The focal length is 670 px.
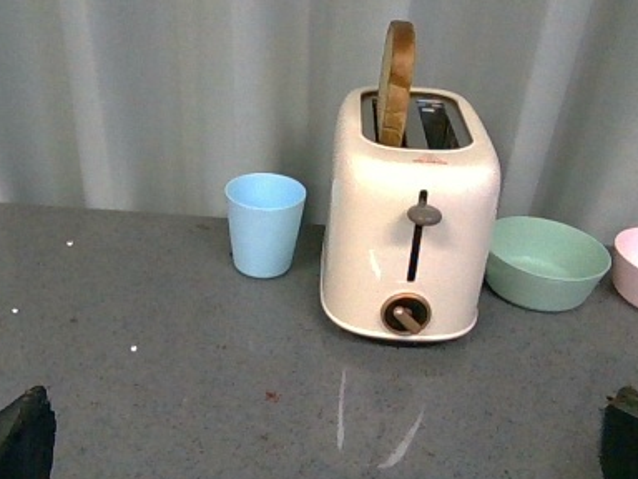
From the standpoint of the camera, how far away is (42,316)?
0.566 metres

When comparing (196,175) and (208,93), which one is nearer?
(208,93)

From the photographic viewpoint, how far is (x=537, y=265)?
0.714 m

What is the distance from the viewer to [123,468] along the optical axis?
428mm

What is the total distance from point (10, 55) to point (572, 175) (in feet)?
2.016

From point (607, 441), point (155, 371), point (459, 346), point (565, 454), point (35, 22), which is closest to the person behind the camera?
point (607, 441)

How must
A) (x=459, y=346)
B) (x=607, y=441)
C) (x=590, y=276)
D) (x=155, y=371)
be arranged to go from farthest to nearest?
(x=590, y=276) → (x=459, y=346) → (x=155, y=371) → (x=607, y=441)

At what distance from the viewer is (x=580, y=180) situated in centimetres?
73.5

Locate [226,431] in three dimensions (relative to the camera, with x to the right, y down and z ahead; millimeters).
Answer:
(-66, 138, 467)

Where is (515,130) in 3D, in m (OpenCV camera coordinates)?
(0.197, -0.109, 0.692)

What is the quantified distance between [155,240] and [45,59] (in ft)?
0.732

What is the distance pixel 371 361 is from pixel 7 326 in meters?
0.313

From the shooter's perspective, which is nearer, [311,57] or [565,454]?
[565,454]

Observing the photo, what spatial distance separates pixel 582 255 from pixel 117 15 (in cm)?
52.4

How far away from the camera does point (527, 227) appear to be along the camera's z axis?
729 mm

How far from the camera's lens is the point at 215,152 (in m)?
0.720

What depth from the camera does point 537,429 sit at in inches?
19.58

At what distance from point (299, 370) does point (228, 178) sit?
27.3cm

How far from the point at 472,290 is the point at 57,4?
0.477 m

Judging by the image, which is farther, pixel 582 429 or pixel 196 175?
pixel 196 175

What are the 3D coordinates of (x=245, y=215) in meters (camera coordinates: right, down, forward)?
(-0.069, -0.022, 0.614)

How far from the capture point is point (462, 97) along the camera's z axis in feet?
2.331

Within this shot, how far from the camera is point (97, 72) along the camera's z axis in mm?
660
